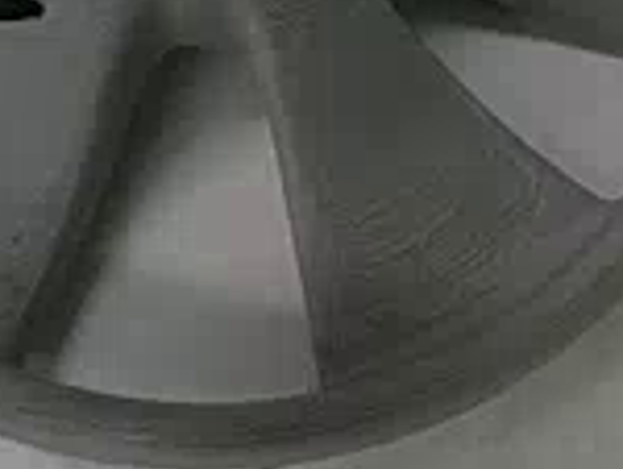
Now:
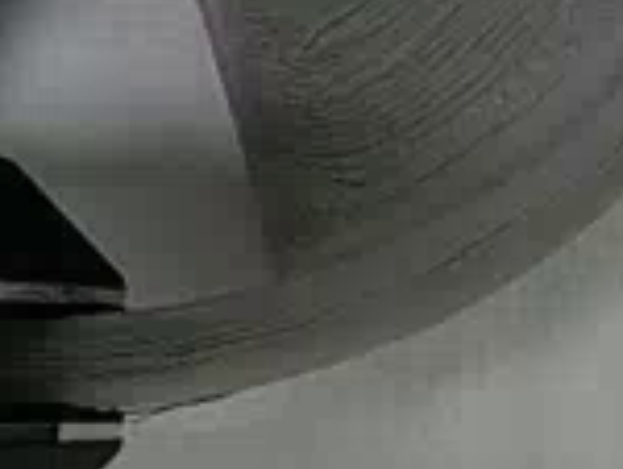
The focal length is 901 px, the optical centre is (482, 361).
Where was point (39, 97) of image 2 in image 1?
[144, 288]
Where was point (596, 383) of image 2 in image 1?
out of view
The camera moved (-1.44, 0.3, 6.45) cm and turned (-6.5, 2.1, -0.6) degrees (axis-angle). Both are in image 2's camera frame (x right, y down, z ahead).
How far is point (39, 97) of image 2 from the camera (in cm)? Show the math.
Match in image 1: (144, 288)
Lens distortion: small
With the camera's turn undone = (144, 288) rotated by (6.5, -2.1, 0.6) degrees = (101, 178)
Disparity in y = 178 - 97 = 81 px
Pixels from centre = 178 - 361 = -183 px
Depth = (focal length * move down - pixels from centre * move ahead) / disparity = (901 * 0.3 - (-183) * 6.45) / 81 = (270.3 - (-1180.35)) / 81 = 1450.65 / 81 = 17.9 cm
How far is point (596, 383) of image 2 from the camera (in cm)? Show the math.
Match in image 1: out of view, so can't triangulate
Estimated depth: about 20.4 cm
